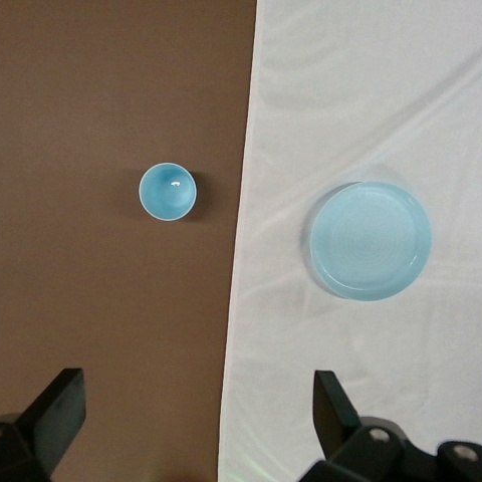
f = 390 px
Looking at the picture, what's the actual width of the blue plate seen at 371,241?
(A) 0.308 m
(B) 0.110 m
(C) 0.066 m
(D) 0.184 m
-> (D)
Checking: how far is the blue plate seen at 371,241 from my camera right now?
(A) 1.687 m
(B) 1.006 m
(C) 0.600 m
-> (C)
